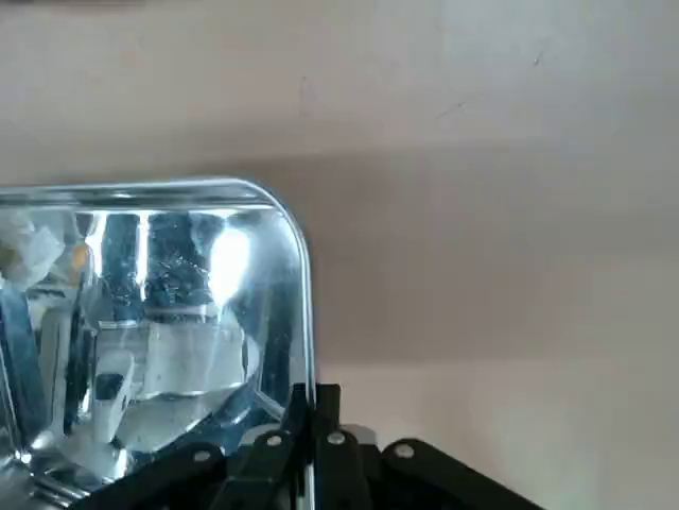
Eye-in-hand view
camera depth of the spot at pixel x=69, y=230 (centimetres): 19
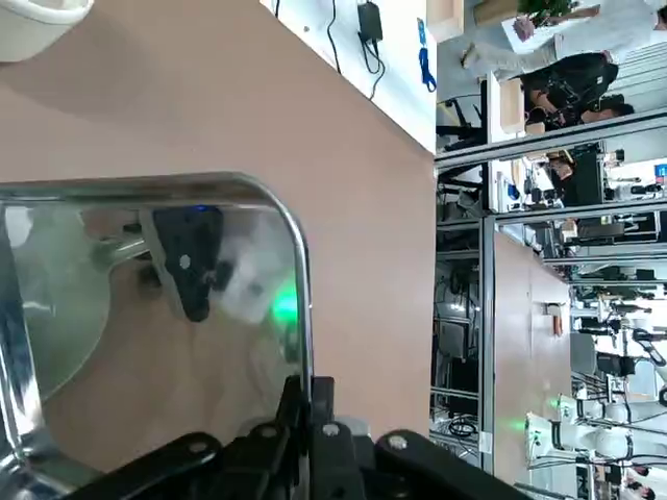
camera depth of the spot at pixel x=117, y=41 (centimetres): 49
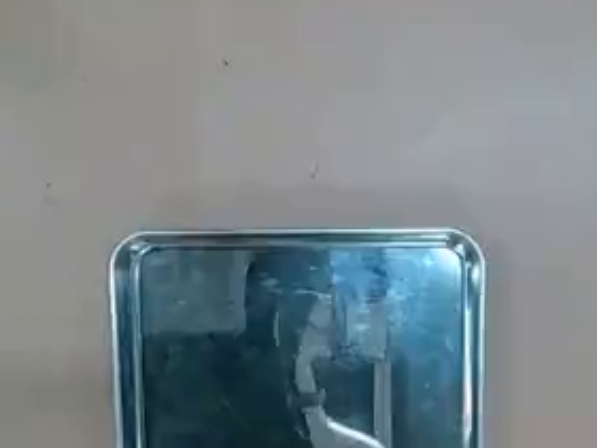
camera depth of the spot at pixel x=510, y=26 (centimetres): 59
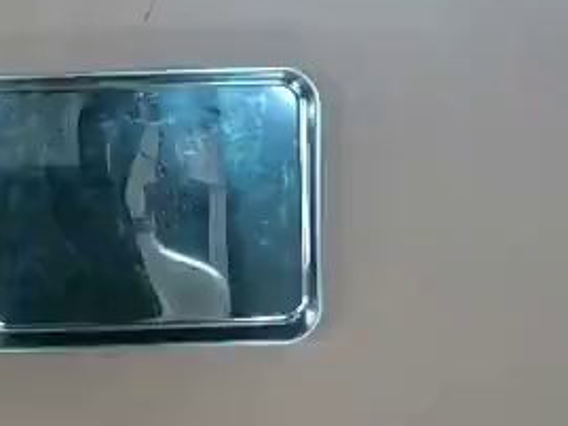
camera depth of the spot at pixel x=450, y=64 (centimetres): 61
